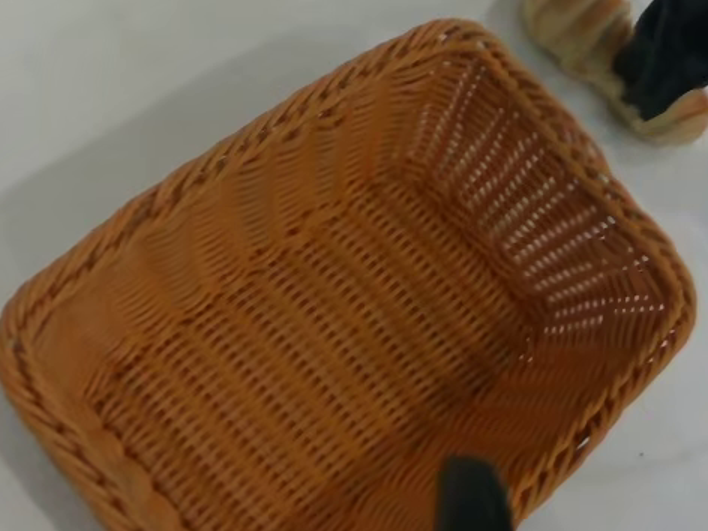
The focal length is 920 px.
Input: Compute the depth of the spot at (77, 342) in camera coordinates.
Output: about 39 cm
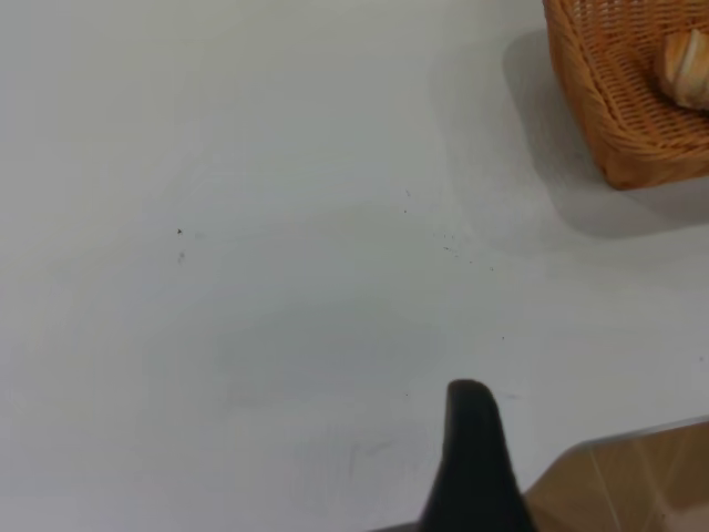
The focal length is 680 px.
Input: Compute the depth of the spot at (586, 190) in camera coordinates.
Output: about 50 cm
